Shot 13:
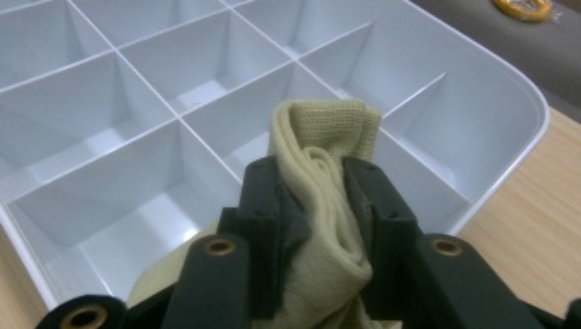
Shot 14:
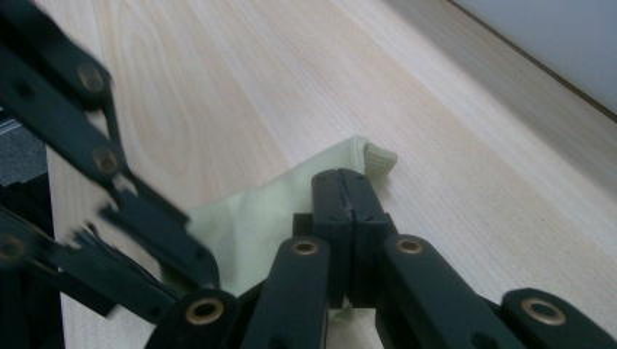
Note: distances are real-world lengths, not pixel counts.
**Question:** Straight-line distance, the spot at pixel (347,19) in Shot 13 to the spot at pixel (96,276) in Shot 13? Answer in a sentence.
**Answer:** The straight-line distance between the spot at pixel (347,19) in Shot 13 and the spot at pixel (96,276) in Shot 13 is 22.6cm.

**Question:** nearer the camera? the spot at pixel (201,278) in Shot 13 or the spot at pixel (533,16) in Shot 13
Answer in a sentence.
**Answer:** The spot at pixel (201,278) in Shot 13 and the spot at pixel (533,16) in Shot 13 differ in depth, and the closer of them is the spot at pixel (201,278) in Shot 13.

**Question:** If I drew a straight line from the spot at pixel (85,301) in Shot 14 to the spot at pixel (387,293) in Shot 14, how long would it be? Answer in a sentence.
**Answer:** From the spot at pixel (85,301) in Shot 14 to the spot at pixel (387,293) in Shot 14 it is 7.7cm.

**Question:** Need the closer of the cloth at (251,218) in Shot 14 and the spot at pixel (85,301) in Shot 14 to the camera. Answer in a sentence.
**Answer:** Checking the cloth at (251,218) in Shot 14 against the spot at pixel (85,301) in Shot 14, the one with less depth is the spot at pixel (85,301) in Shot 14.

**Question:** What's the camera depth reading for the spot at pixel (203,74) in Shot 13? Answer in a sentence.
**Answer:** The camera sees the spot at pixel (203,74) in Shot 13 at a depth of 25.8cm.

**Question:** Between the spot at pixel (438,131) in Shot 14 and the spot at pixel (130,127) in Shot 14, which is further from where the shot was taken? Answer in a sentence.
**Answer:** Measured from the camera, the farther of the spot at pixel (130,127) in Shot 14 and the spot at pixel (438,131) in Shot 14 is the spot at pixel (130,127) in Shot 14.

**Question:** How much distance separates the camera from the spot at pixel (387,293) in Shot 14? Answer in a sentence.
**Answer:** The spot at pixel (387,293) in Shot 14 sits 6.7cm from the camera.

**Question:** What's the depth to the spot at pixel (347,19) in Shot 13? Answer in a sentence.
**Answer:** Seen from the camera, the spot at pixel (347,19) in Shot 13 lies at a depth of 26.6cm.

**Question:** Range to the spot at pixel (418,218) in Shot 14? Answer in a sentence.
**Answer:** The image puts the spot at pixel (418,218) in Shot 14 at a depth of 12.9cm.

